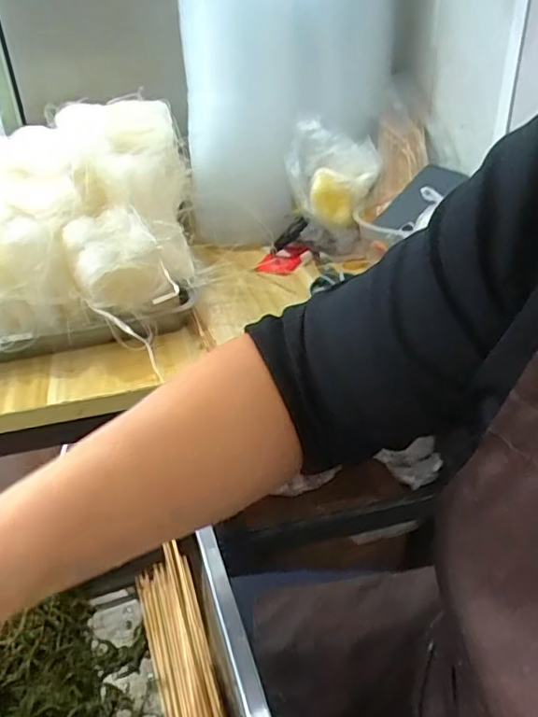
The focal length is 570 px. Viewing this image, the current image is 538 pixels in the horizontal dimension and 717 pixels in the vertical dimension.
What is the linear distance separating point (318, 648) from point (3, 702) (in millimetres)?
282

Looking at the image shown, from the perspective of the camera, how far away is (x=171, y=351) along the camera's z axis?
72.4cm

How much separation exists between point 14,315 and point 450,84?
665 mm

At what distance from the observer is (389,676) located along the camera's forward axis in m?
0.502

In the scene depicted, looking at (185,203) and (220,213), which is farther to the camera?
(220,213)

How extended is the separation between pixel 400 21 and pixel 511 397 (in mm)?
833

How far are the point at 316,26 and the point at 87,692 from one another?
0.895 m

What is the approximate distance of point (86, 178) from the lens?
0.657 meters

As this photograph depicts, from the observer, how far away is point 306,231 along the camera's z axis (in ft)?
2.996

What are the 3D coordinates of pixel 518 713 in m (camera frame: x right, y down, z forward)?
(0.110, 0.156, 0.252)

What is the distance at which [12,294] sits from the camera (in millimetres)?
676

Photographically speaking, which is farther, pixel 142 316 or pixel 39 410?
pixel 142 316

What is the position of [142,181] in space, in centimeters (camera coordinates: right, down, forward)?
(-16.4, -23.0, 74.3)

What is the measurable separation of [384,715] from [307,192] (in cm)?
68.7

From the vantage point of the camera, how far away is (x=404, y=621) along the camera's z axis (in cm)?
52.3

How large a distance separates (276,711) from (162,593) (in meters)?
0.177

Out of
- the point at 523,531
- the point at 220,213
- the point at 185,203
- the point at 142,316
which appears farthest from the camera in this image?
the point at 220,213

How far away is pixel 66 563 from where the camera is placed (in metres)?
0.290

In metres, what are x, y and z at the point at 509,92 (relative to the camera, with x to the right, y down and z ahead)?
(0.302, -0.334, 0.718)

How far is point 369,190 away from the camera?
882 millimetres

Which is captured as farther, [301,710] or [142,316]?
[142,316]

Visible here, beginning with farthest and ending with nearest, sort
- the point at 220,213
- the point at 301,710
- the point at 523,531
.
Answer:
1. the point at 220,213
2. the point at 301,710
3. the point at 523,531

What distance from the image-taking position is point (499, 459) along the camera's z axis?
27.6 centimetres
